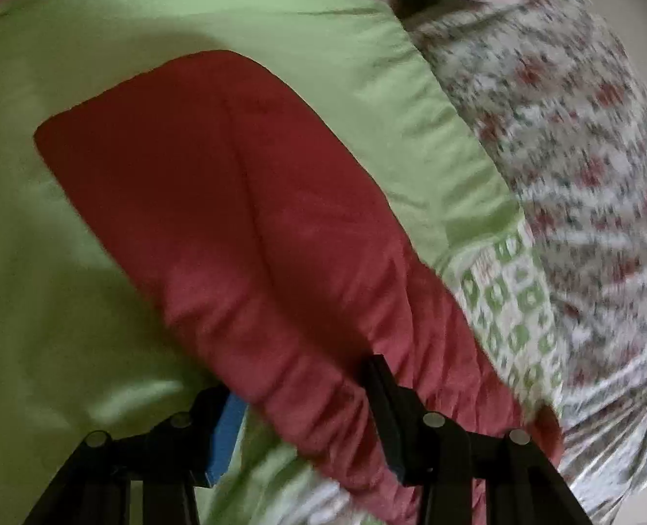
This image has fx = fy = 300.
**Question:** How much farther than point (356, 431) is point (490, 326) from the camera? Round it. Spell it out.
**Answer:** seventeen centimetres

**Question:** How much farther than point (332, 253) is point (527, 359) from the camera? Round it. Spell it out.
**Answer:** twenty-one centimetres

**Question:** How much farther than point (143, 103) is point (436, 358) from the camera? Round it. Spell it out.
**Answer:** six centimetres

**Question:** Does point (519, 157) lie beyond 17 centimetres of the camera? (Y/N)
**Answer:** Y

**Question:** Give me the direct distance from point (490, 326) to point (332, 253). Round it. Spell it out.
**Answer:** twenty-four centimetres

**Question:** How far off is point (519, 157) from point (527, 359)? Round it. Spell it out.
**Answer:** twenty-seven centimetres

